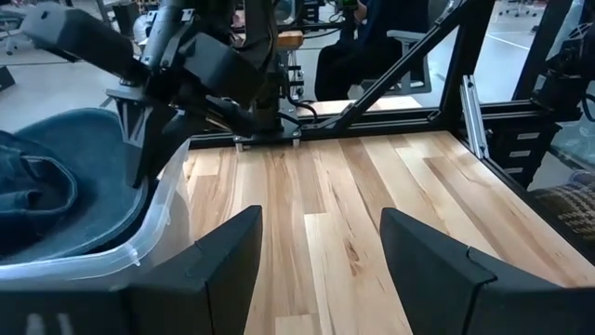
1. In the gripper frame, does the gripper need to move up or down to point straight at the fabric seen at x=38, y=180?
down
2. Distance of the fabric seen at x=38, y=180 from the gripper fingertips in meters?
0.300
